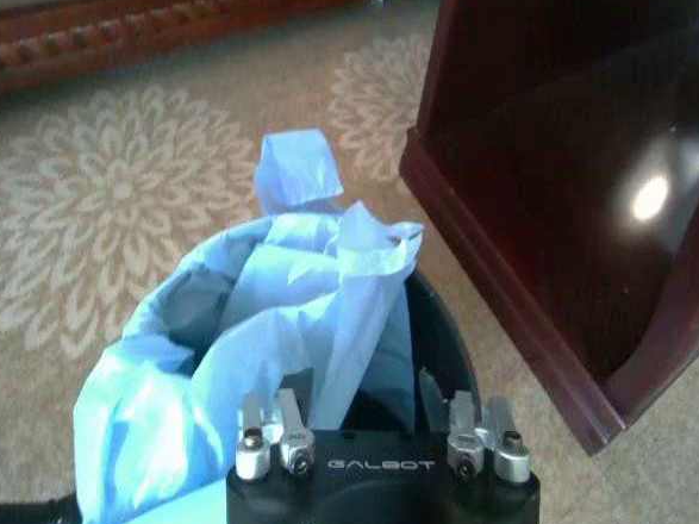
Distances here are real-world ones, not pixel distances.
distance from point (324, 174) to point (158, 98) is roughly 590 millimeters
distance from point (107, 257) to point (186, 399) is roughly 465 millimeters
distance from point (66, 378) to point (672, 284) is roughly 689 millimeters
